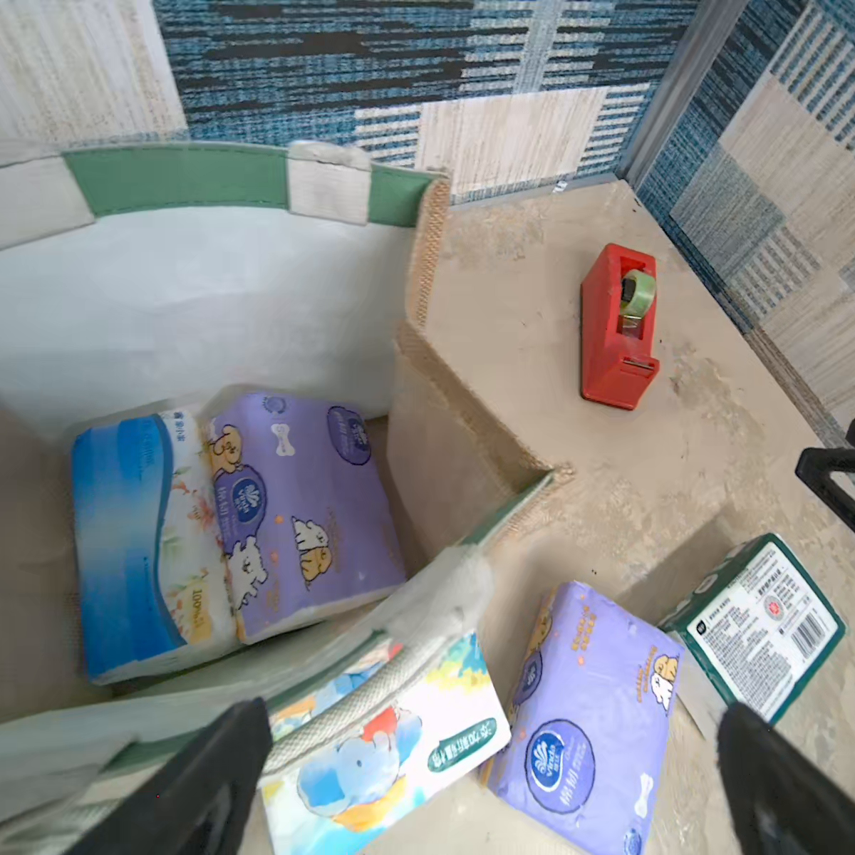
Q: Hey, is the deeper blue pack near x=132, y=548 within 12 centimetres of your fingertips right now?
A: Nope
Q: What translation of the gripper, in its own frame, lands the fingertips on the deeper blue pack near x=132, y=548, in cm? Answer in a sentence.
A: The TCP reaches the deeper blue pack near x=132, y=548 after a tool-frame translation of 20.1 centimetres left, 9.3 centimetres down and 14.3 centimetres forward.
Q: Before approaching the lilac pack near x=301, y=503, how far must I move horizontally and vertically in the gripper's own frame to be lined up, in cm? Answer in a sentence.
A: To line the gripper up with the lilac pack near x=301, y=503 in its own frame, it should move 11.6 centimetres left and 8.4 centimetres down.
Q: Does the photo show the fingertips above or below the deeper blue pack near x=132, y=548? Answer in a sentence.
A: In the photo, the fingertips are below the deeper blue pack near x=132, y=548.
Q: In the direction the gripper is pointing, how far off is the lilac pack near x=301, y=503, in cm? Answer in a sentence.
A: The approach depth from the fingertips to the lilac pack near x=301, y=503 is about 17.0 centimetres.
